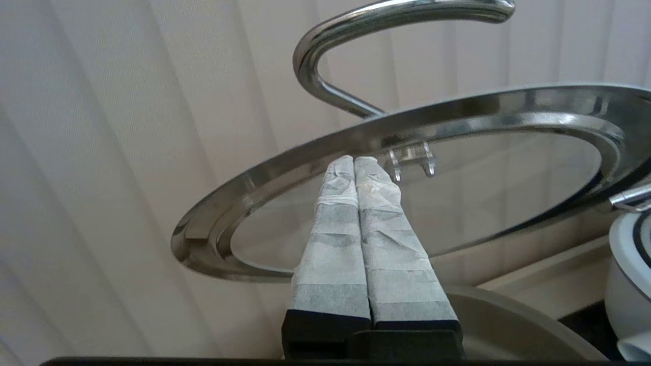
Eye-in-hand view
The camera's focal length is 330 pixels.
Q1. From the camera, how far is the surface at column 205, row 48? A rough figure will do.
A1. 11 in

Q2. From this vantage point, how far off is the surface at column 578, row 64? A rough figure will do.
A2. 16 in

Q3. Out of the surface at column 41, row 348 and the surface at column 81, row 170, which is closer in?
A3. the surface at column 81, row 170

